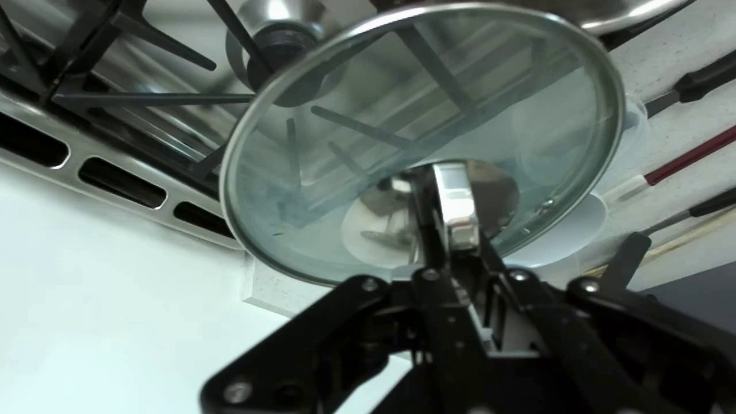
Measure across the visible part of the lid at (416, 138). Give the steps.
Actual size ≈ 16.4 cm
Edge pixels: (221, 178), (623, 97)
Apparent size = √((623 − 221)² + (178 − 97)²) = 410 px
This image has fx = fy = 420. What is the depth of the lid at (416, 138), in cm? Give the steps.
Distance = focal length × actual size / apparent size = 420 × 16.4 / 410 = 16.8 cm
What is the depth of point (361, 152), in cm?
16.7
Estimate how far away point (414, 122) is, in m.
0.161
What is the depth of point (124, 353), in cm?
39.7
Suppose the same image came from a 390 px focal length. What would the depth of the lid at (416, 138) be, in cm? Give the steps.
Distance = focal length × actual size / apparent size = 390 × 16.4 / 410 = 15.6 cm
